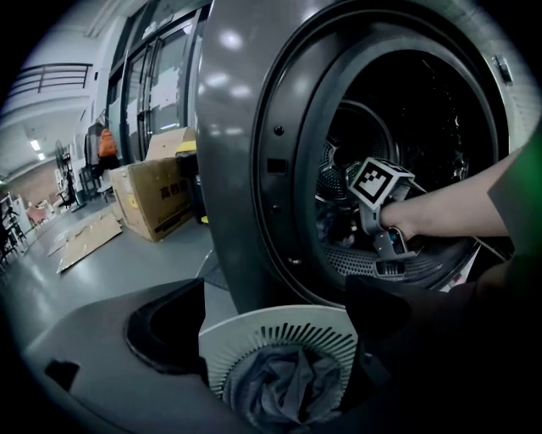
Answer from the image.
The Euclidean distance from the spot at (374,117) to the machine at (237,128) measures 23.9 inches.
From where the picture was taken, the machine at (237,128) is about 3.6 inches away.
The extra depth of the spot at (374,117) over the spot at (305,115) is 10.6 inches.
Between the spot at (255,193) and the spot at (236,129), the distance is 2.3 inches.
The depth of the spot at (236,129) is 3.6 inches.
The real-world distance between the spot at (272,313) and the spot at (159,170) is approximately 35.5 inches.
